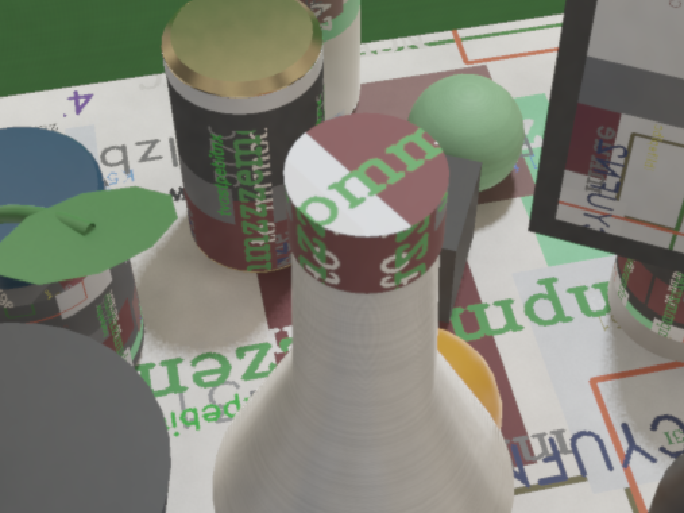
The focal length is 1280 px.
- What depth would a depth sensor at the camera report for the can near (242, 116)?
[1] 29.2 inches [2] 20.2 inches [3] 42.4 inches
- 2
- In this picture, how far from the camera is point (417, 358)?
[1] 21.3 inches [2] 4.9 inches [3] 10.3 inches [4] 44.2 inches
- 3
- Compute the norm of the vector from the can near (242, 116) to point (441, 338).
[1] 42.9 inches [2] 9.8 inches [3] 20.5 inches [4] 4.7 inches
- 4
